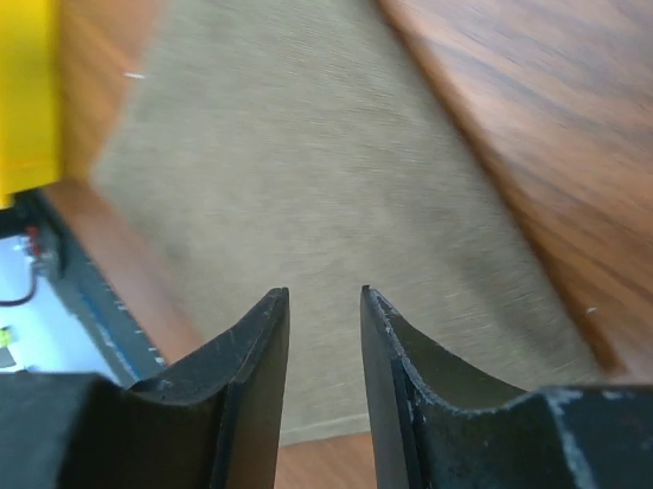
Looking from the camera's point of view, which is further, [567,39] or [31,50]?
[31,50]

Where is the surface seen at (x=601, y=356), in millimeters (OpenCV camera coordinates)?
(91, 37, 153)

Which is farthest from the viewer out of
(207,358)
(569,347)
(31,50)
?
(31,50)

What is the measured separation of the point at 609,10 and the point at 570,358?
0.359 ft

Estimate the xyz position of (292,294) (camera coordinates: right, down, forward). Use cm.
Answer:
(-1.8, 2.7, 25.1)

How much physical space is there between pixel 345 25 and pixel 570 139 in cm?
9.4

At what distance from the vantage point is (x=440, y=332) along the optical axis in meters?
0.193

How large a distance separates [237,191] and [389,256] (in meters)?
0.103

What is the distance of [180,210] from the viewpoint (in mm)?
308

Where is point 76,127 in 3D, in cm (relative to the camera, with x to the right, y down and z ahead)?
(-21.4, -10.0, 39.5)

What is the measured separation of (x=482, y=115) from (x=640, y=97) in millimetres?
45

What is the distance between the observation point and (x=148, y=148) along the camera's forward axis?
31.3 cm

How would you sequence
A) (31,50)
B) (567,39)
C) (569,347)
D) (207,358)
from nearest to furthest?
(207,358), (567,39), (569,347), (31,50)

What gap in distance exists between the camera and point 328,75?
19.1 cm

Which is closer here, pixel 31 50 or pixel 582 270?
pixel 582 270

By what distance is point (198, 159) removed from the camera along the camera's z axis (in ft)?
0.903

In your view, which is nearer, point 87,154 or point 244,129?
point 244,129

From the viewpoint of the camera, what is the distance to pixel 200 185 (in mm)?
281

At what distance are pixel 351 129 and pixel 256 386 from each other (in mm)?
132

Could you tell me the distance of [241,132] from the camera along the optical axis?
240mm

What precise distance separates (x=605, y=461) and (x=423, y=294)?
0.163 meters

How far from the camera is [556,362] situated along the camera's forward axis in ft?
0.538

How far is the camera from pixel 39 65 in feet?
1.222
